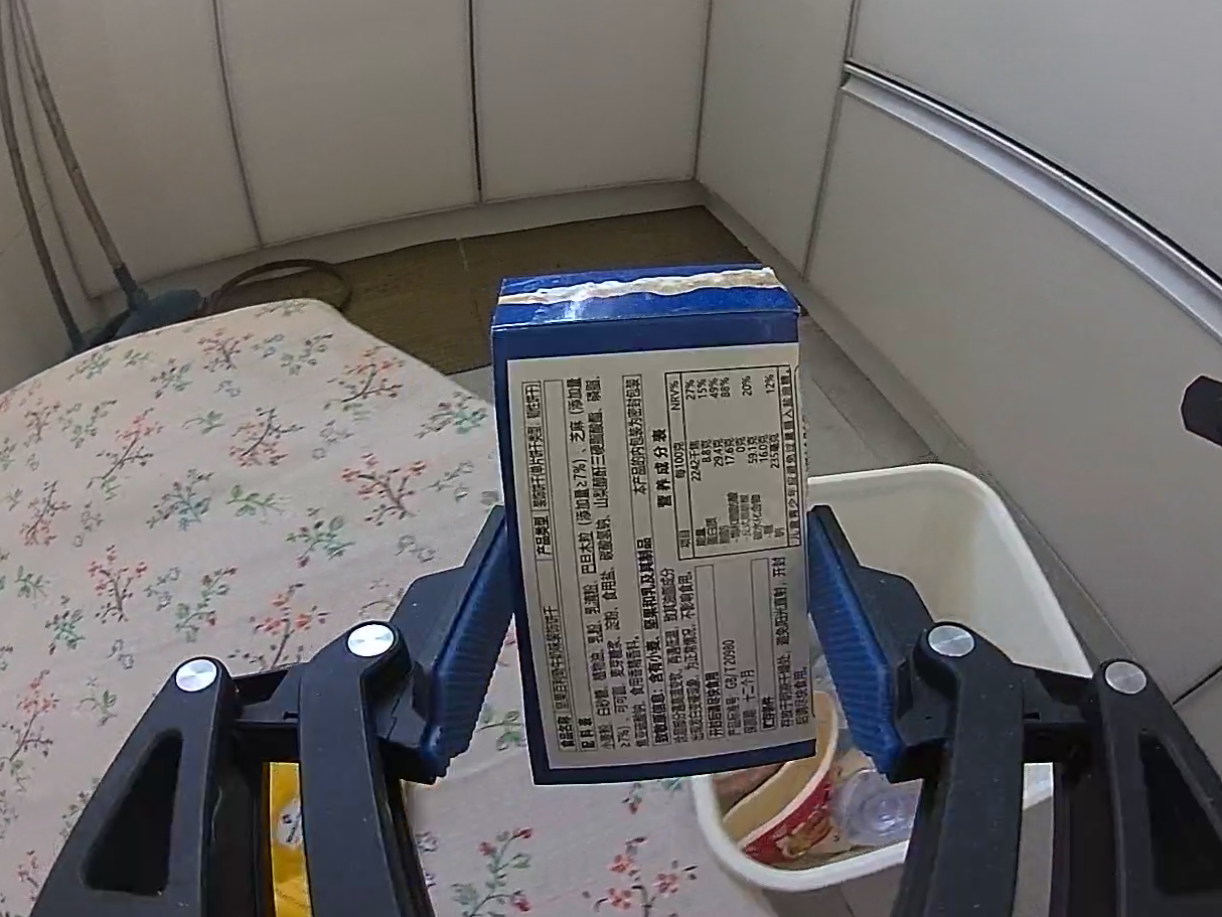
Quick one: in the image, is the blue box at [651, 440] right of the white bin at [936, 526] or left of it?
left
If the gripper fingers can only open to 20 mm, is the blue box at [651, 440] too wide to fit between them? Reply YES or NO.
YES
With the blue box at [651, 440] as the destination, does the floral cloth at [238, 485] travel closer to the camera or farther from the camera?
closer
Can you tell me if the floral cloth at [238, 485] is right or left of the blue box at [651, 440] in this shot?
left
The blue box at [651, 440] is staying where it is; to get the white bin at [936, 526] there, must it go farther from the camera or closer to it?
closer
